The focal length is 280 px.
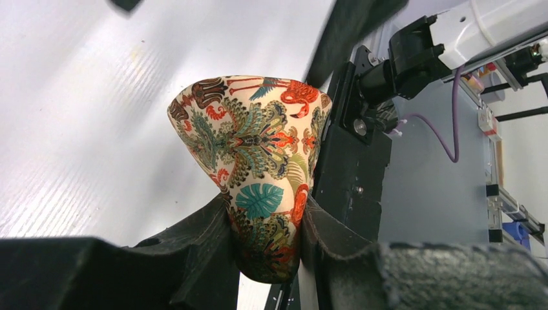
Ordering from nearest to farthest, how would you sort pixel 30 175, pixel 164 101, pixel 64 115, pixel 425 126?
pixel 30 175 < pixel 64 115 < pixel 164 101 < pixel 425 126

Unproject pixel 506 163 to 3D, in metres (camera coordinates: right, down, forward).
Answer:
(1.896, 0.039, 2.294)

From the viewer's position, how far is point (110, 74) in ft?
0.899

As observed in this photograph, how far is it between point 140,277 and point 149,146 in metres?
0.273

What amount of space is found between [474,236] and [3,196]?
770 millimetres

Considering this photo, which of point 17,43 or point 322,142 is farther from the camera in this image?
point 322,142

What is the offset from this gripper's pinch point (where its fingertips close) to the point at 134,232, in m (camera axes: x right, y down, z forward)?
(-0.125, 0.050, 0.103)

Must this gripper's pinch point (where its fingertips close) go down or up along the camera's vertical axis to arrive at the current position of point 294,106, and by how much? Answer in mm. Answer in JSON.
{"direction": "up", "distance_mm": 35}

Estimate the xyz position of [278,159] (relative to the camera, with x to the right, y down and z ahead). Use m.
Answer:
(0.000, 0.000, 0.099)

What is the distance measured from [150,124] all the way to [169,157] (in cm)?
3.9

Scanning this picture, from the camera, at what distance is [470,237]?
60.1 cm

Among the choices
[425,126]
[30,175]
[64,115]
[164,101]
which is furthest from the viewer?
[425,126]

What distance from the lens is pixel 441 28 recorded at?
359 millimetres

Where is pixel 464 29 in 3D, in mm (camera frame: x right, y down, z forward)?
(227, -157, 338)

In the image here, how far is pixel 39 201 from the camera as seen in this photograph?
0.725 ft

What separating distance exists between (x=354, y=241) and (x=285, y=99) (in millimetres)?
55

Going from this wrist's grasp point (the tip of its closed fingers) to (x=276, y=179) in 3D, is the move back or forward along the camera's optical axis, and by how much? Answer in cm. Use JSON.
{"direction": "back", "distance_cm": 5.2}

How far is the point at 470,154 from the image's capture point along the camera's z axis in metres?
0.703

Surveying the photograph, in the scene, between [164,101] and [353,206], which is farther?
[353,206]

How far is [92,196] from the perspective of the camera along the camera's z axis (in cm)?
24.2

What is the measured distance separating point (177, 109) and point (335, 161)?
0.321 metres

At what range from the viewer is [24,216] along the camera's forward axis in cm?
21.4

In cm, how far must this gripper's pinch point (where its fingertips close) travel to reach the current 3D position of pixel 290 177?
5.2

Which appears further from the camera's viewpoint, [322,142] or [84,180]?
[322,142]

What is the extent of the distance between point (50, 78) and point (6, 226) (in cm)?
12.7

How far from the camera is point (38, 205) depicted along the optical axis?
0.220 m

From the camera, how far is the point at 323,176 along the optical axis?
1.294 ft
